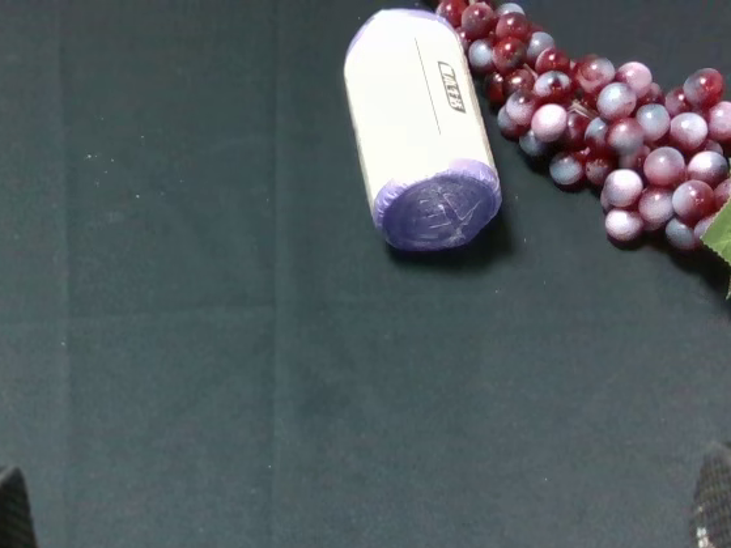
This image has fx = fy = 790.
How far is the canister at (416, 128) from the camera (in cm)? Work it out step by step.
Physical size ≈ 6.4 cm
Endpoints: (356, 142), (481, 115)
Apparent size = sqrt((481 - 356)^2 + (142 - 115)^2) = 128 px
Distance from the camera = focal length * physical size / apparent size = 790 * 6.4 / 128 = 39.5 cm
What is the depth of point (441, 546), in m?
0.34
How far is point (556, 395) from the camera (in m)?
0.38
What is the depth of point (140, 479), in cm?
35.8
